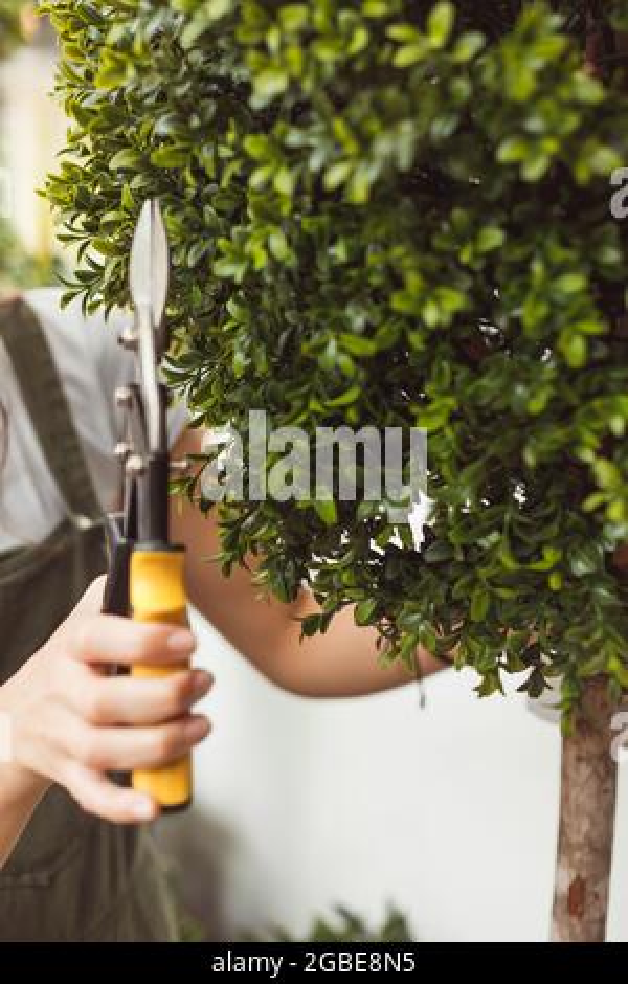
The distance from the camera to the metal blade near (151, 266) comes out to 0.672 m.
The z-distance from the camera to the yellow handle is 0.645 m.
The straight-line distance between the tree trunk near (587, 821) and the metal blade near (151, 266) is 0.357 m.
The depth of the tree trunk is 0.821 m.
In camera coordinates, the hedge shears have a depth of 0.663 m.
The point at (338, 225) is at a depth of 0.647 m.
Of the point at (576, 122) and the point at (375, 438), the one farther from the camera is the point at (375, 438).
